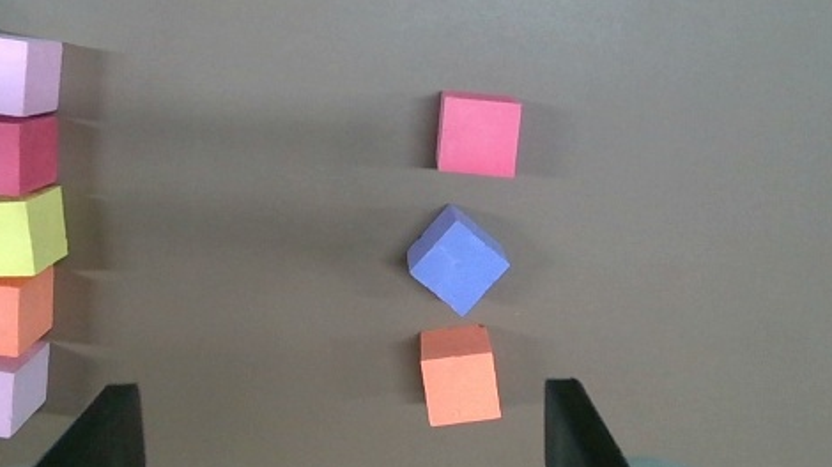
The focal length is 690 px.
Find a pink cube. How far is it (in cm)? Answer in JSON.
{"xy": [2, 156], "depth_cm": 53.6}
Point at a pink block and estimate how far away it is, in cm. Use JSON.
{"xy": [478, 138], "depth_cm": 53.0}
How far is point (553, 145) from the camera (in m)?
0.59
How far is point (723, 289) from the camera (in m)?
0.60
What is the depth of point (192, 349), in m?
0.63
